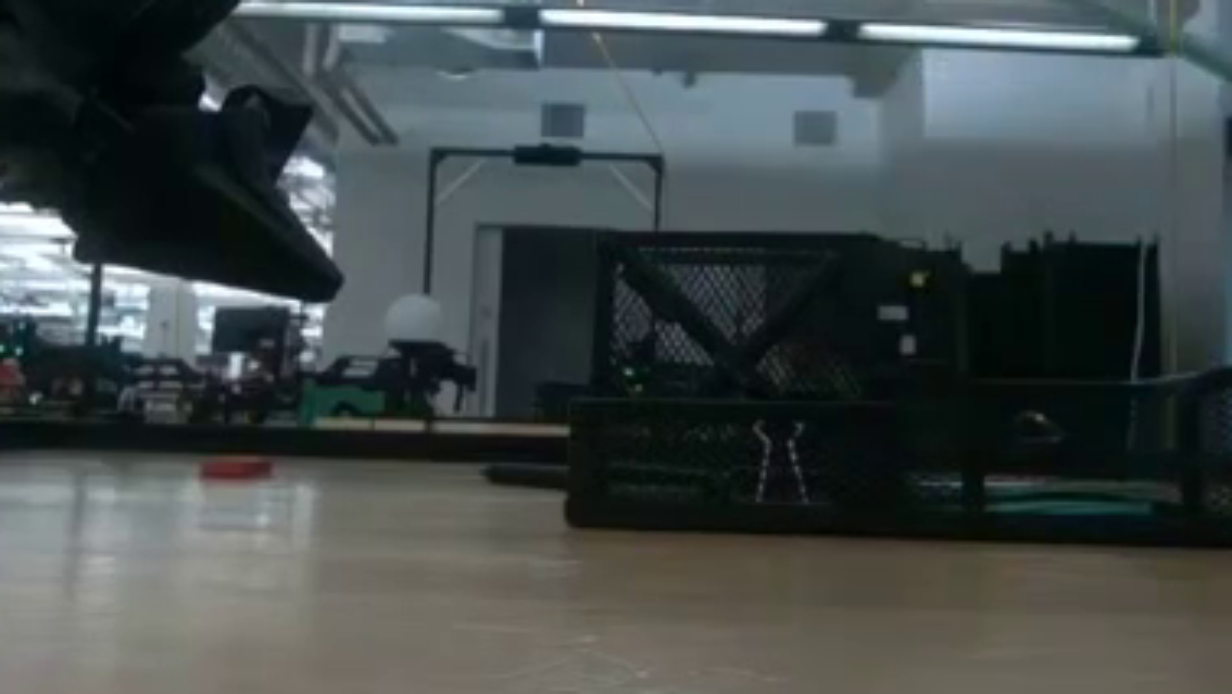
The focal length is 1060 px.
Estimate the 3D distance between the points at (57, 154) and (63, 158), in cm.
0.4
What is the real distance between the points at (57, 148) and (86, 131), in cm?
1.2
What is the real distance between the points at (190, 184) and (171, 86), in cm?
5.6
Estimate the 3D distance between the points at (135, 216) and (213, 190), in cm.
3.0
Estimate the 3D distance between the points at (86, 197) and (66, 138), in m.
0.019
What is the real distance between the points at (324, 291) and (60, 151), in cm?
8.9
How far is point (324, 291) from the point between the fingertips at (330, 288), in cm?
0.4
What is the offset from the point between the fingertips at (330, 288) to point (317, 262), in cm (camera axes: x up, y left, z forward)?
0.9, 0.3, -0.5
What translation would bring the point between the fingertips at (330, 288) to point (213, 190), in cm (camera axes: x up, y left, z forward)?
3.2, 3.3, -1.7
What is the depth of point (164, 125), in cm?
33.7
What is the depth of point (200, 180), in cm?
34.6
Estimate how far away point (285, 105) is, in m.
0.423
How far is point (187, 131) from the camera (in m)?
0.345
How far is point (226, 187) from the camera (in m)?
0.352
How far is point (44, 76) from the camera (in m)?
0.292
